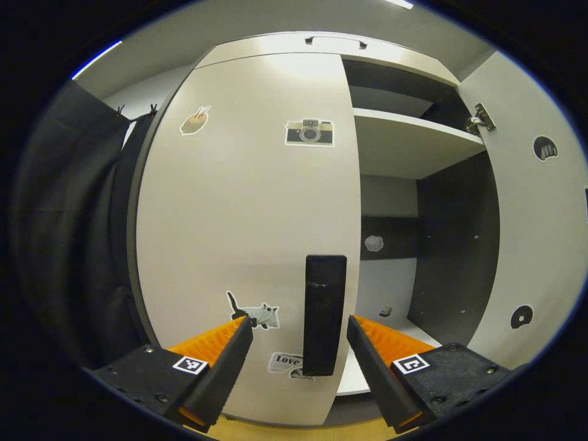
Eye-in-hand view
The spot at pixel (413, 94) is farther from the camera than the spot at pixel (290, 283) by 10 centimeters.
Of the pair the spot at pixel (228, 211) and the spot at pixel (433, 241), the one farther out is the spot at pixel (433, 241).
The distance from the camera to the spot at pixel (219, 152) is 19 centimeters.
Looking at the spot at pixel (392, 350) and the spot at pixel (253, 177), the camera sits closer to the spot at pixel (392, 350).
